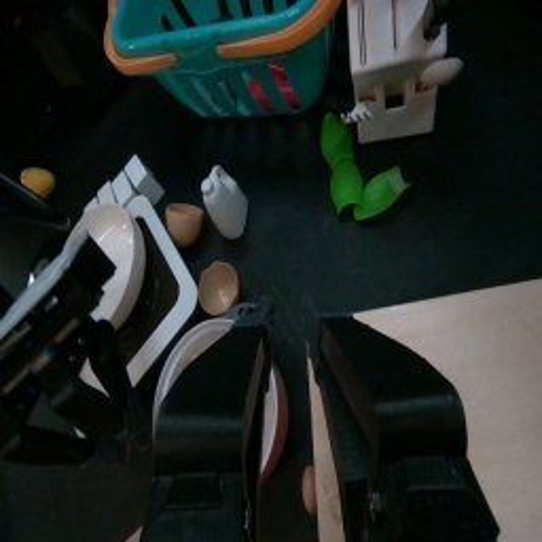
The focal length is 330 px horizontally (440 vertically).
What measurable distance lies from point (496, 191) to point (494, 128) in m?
0.06

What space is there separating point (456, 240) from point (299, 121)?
0.21 m

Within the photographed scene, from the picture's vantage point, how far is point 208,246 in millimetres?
412

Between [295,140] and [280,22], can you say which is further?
[295,140]

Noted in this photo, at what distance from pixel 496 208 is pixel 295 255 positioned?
0.640 feet

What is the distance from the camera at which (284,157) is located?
41.2cm

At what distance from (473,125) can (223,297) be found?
0.969 feet

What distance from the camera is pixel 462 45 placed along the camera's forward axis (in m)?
0.37

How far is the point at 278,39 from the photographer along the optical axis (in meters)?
0.30

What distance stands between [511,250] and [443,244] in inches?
2.12

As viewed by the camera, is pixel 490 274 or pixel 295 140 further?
pixel 295 140

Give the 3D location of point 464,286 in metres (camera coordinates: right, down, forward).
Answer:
(0.171, 0.012, 0.294)

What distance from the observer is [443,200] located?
1.065ft

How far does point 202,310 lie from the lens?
1.243ft

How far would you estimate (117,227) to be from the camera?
1.438 ft

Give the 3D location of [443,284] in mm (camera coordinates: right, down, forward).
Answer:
(155, 11, 301)

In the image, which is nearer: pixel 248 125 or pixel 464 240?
pixel 464 240

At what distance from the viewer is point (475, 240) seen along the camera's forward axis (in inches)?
11.91

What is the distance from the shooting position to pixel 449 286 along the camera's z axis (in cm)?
29.8

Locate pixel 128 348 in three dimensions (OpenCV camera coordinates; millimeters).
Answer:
(-166, 68, 379)

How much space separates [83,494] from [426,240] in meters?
0.41
